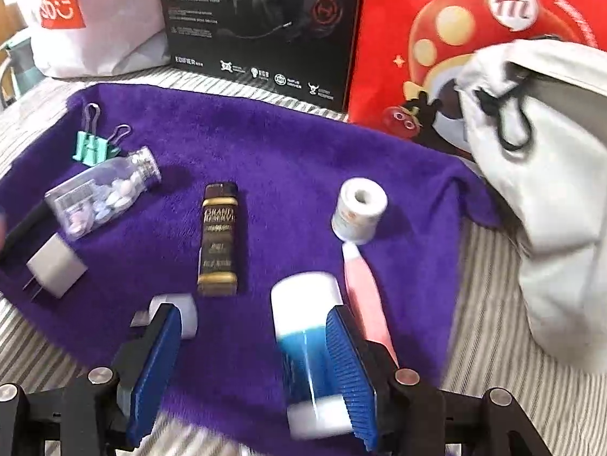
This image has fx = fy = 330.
**Is the small white roll at pixel (362, 201) or the purple towel at pixel (287, 160) the nearer one?**
The small white roll.

**Judging from the image, how far is the small white roll at pixel (362, 201) from the purple towel at pixel (287, 160)? Use cm.**
~7.4 centimeters.

**Longest visible extent of the small white roll at pixel (362, 201)? Use cm.**
~4.0 centimeters.

